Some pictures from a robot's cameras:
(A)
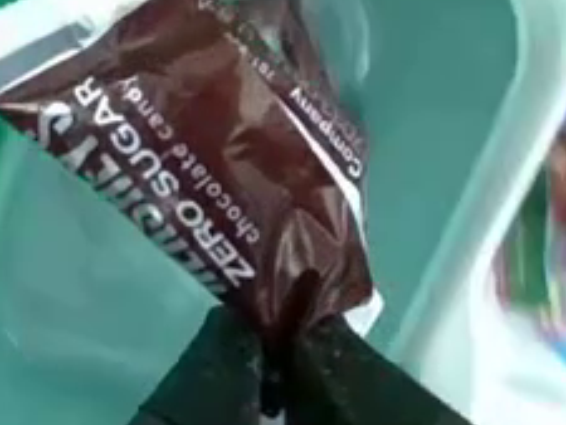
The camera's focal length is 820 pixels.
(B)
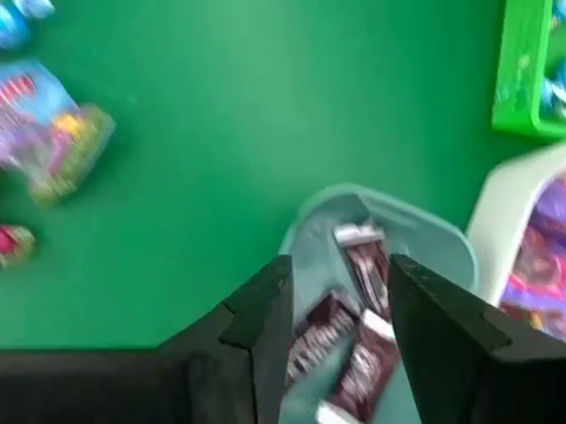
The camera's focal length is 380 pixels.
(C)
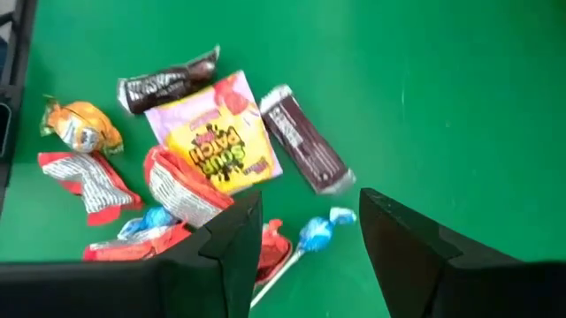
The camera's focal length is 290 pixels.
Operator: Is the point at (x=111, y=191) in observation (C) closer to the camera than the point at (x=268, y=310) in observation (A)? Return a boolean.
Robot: false
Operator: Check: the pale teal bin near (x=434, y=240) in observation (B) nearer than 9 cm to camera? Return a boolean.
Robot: false
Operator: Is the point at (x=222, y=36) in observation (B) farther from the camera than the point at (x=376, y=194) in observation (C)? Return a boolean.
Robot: true
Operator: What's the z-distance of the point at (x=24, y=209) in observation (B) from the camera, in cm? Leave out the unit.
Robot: 23
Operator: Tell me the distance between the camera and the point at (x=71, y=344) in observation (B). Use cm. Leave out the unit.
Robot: 24
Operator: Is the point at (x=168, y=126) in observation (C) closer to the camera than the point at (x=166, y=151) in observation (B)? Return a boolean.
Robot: true
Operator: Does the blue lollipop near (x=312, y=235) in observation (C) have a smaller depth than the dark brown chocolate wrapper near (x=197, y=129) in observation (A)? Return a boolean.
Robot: false
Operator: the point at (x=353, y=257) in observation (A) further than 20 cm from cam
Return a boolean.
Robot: false
